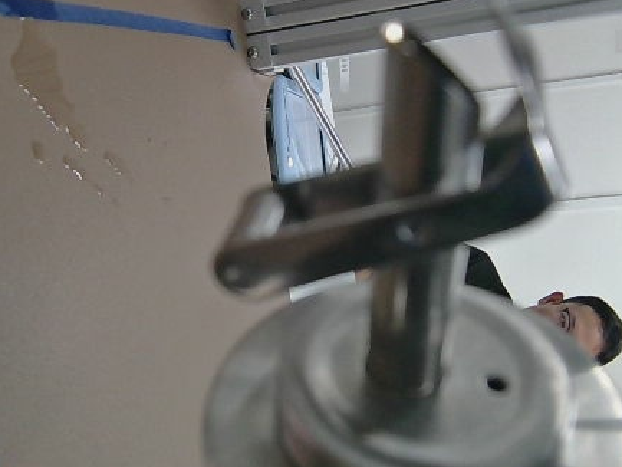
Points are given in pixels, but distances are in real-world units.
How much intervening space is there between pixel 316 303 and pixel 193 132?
36.4cm

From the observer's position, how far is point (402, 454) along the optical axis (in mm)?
116

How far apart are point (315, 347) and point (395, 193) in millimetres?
39

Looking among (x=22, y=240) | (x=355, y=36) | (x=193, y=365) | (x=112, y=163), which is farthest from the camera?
(x=355, y=36)

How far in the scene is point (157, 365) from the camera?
41.5 cm

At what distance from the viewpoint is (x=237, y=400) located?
0.135 meters

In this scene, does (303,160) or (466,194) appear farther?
(303,160)

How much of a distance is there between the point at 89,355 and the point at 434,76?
29.5 cm

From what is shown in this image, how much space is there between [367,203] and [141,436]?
1.024 feet

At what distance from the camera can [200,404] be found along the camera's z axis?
466mm

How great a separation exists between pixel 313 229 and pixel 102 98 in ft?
0.964

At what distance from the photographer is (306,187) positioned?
0.442 feet

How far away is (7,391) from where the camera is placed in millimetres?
294

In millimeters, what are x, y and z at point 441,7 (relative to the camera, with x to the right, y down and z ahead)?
(105, -182, 539)

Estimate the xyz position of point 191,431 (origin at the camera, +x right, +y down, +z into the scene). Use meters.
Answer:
(-0.081, 0.135, 0.451)

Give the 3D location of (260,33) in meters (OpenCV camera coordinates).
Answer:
(-0.044, -0.174, 0.583)

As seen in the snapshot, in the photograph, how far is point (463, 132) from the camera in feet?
0.359

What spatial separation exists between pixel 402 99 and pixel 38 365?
264mm

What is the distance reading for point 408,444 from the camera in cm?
11.8

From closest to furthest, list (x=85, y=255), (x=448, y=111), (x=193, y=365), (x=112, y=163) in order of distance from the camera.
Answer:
(x=448, y=111)
(x=85, y=255)
(x=112, y=163)
(x=193, y=365)

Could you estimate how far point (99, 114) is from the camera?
0.380 meters

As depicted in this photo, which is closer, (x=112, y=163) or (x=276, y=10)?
(x=112, y=163)

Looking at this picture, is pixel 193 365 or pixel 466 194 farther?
pixel 193 365
